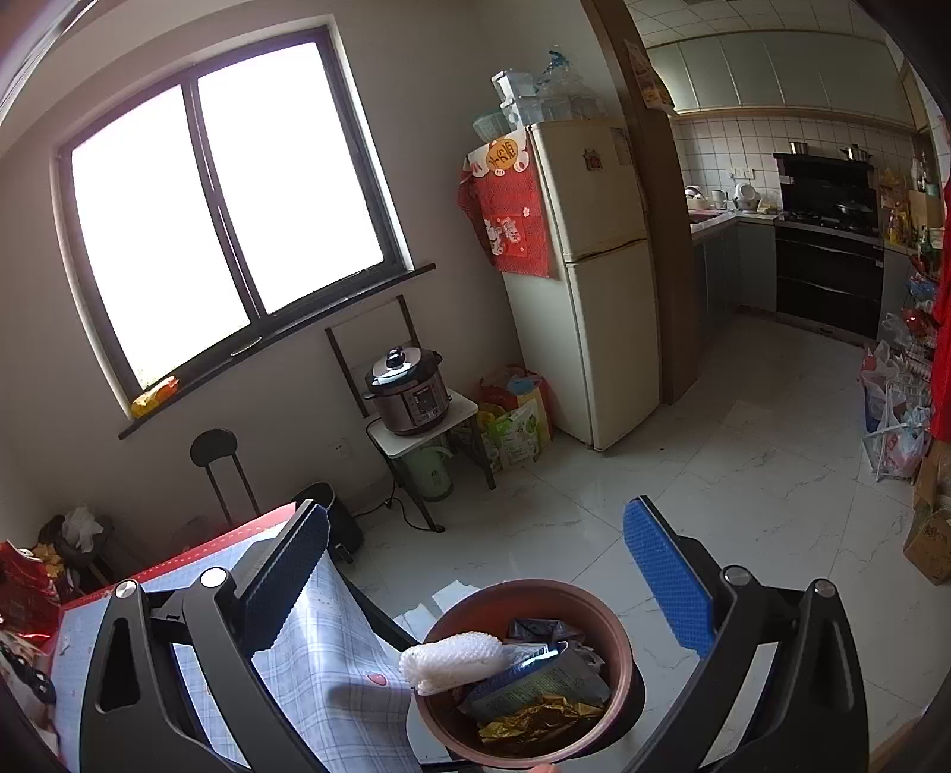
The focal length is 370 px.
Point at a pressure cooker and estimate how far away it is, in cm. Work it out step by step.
Location: (411, 393)
Endpoints: (398, 346), (414, 435)
Apparent size = sqrt((414 - 398)^2 + (435 - 346)^2) = 90 px
Actual size ≈ 32.7 cm
Distance from the camera = focal length * actual size / apparent size = 370 * 32.7 / 90 = 134.4 cm
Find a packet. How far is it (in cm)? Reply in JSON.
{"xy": [535, 690], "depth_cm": 33.4}
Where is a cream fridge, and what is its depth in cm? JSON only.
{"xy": [589, 286], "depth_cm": 121.8}
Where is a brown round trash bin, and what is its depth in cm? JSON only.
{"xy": [619, 643], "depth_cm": 32.6}
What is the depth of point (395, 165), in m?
1.313
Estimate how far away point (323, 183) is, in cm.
132.3
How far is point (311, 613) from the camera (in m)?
0.404
